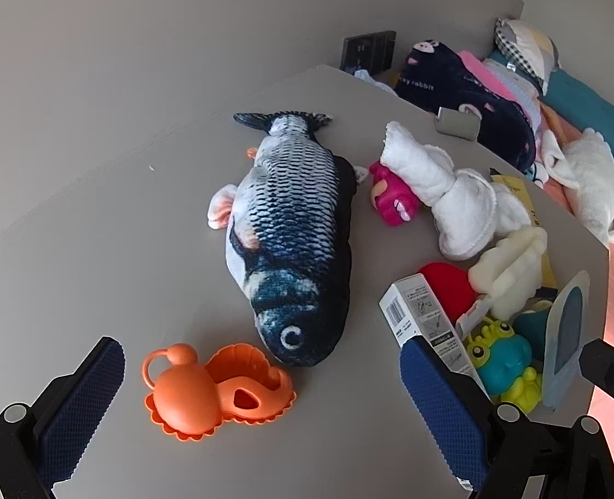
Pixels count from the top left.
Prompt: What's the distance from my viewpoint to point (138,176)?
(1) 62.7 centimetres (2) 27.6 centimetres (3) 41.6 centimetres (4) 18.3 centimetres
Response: 2

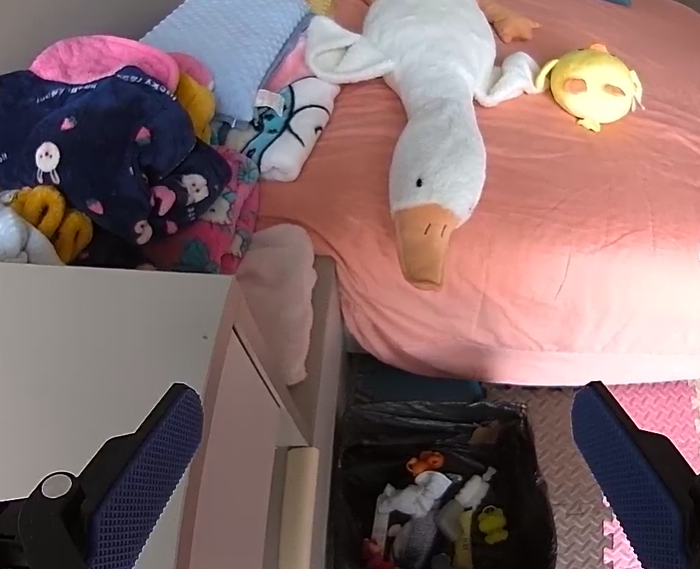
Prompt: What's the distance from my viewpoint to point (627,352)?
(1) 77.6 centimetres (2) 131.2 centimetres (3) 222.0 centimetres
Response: 1

